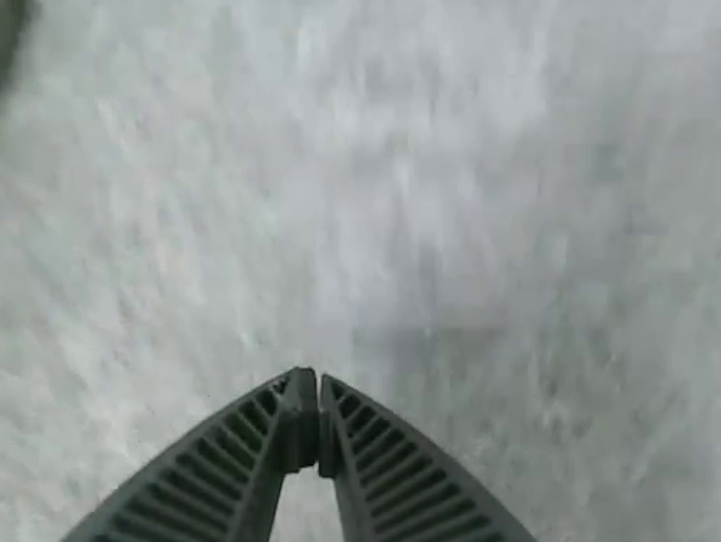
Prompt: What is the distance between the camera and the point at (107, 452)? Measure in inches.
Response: 6.9 inches

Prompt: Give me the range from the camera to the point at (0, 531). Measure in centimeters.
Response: 17.2 centimeters

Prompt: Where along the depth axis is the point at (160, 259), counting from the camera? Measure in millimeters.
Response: 189 millimeters

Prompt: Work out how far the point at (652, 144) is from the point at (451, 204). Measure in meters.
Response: 0.061 meters

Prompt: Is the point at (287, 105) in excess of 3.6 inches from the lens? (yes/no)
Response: Yes

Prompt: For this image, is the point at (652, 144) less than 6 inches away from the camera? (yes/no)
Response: No

